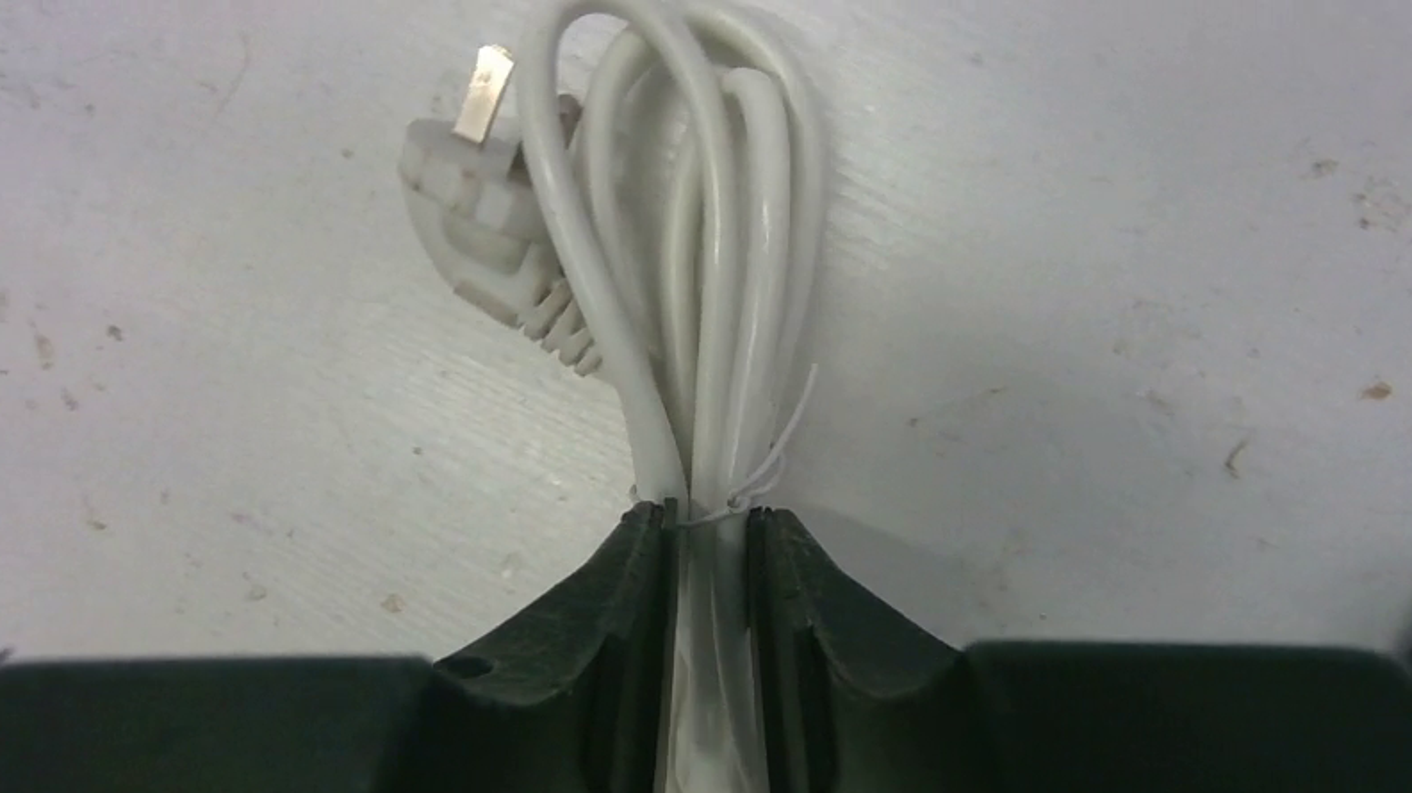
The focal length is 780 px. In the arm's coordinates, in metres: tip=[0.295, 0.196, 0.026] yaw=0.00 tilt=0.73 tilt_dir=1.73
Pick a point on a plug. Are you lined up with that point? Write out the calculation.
Plug: at (467, 191)
Going straight down, the gripper lands at: (711, 521)
Gap right in the image: about -0.044 m
Gap up in the image: about 0.062 m
Image right, in the arm's axes = (cos(yaw), sin(yaw)) = (cos(0.00), sin(0.00)) = (1.000, 0.000)
Image up, in the arm's axes = (-sin(yaw), cos(yaw)) = (0.000, 1.000)
Move = gap right * image right + gap up * image up = -0.044 * (1.000, 0.000) + 0.062 * (0.000, 1.000) = (-0.044, 0.062) m
New position = tip + move = (0.295, 0.196) + (-0.044, 0.062) = (0.251, 0.258) m
Length of the move = sqrt((-0.044)^2 + 0.062^2) = 0.076 m
Lined up (within 0.02 m)? 0.076 >= 0.02, so no
